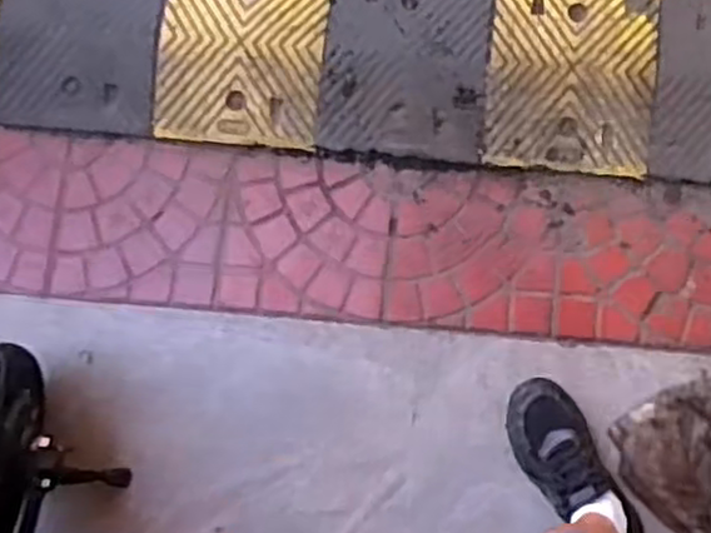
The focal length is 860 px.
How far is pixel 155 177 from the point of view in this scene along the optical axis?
1359mm

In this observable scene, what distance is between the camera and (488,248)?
4.106ft

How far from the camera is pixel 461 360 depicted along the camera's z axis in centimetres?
124.4

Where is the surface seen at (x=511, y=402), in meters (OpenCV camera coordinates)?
(0.225, 0.192, 1.211)

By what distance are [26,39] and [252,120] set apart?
0.360 m

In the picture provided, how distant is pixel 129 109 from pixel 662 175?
0.798 meters

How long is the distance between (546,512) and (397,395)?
0.882ft

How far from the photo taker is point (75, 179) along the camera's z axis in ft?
4.548

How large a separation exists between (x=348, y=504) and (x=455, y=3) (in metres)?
0.754

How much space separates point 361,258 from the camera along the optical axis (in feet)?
4.223

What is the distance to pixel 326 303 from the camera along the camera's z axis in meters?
1.288

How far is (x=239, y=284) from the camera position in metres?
1.313

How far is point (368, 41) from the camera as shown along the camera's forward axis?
4.197ft

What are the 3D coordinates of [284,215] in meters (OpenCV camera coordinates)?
(-0.094, -0.077, 1.316)

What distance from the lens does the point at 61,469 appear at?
1266 millimetres

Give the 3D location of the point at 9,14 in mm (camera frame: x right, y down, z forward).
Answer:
(-499, -381, 1401)

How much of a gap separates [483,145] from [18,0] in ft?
2.415

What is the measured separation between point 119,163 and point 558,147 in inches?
25.78
